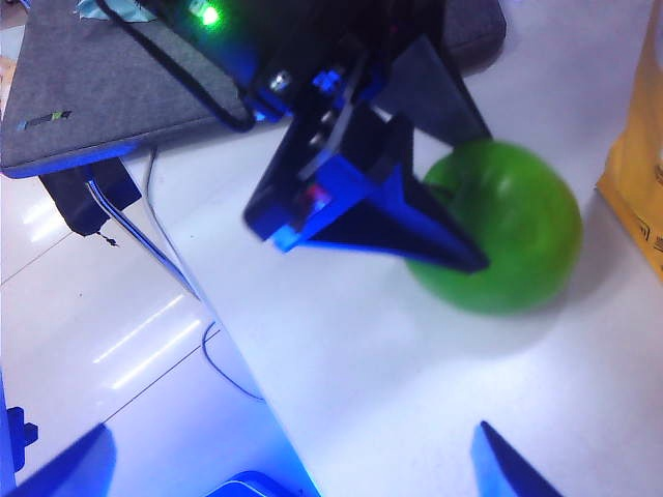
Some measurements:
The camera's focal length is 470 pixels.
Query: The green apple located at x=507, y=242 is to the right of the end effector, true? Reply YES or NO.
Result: YES
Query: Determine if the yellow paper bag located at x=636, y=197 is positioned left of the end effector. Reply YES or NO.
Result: NO
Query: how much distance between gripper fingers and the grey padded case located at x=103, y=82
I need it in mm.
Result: The gap is 389 millimetres.
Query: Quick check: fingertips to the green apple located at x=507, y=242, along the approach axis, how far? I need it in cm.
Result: 11.2 centimetres in the pointing direction.
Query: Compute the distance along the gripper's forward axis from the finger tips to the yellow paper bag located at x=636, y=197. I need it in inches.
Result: 5.3 inches from the fingertips.
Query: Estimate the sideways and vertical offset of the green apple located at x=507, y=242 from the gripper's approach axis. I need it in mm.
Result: You'd move 79 millimetres right and 22 millimetres down.
